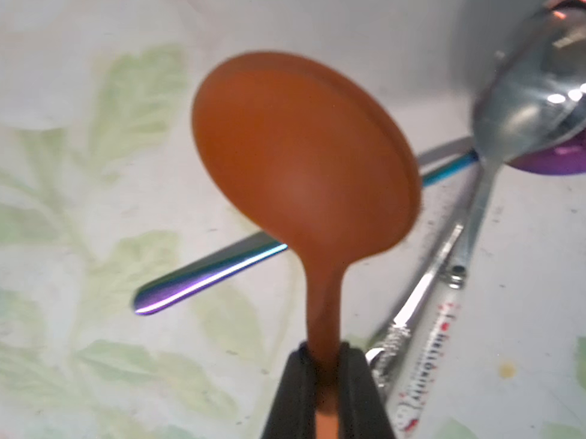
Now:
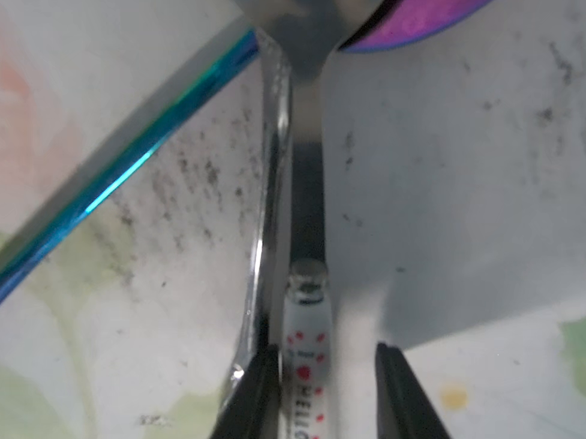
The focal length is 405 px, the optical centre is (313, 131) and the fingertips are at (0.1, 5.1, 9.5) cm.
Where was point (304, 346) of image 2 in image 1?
[450, 311]
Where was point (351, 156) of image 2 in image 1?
[497, 219]
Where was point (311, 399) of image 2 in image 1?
[442, 342]
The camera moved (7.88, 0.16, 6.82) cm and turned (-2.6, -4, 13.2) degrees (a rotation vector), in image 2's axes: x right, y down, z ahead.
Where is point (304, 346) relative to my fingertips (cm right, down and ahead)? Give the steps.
Match in image 1: (450, 311)
Lens distortion: small
With the camera's turn undone = (450, 311) rotated by (2.6, 4, -13.2) degrees = (516, 255)
Parallax in x = 516 − 304 = 212 px
Pixels from centre = 516 − 313 = 203 px
Depth = (focal length × move right − pixels from centre × move ahead) / parallax = (405 × 7.88 − 203 × 6.82) / 212 = (3191.4 − 1384.46) / 212 = 1806.94 / 212 = 8.5 cm
Right of the camera ≈ -0.2 cm
Down from the camera ≈ 4.2 cm
From the fingertips = (right, down, depth) − fingertips = (-0.2, 4.2, 8.5) − (0.1, 5.1, 9.5) = (-0.3, -0.9, -1.0) cm
Is that point where the fingertips would close? maybe
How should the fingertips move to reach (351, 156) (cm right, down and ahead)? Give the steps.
Match in image 1: (497, 219)
Lens distortion: small
With the camera's turn undone = (497, 219) rotated by (2.6, 4, -13.2) degrees = (545, 154)
Parallax in x = 545 − 351 = 194 px
Pixels from centre = 545 − 313 = 232 px
Depth = (focal length × move right − pixels from centre × move ahead) / parallax = (405 × 7.88 − 232 × 6.82) / 194 = (3191.4 − 1582.24) / 194 = 1609.16 / 194 = 8.3 cm
Right of the camera = (x − centre x) × depth / focal length = (351 − 313) × 8.3 / 405 = 0.8 cm
Down from the camera = (y − centre y) × depth / focal length = (156 − 131) × 8.3 / 405 = 0.5 cm
From the fingertips = (right, down, depth) − fingertips = (0.8, 0.5, 8.3) − (0.1, 5.1, 9.5) = (0.7, -4.6, -1.2) cm
Is that point where the fingertips would close? no
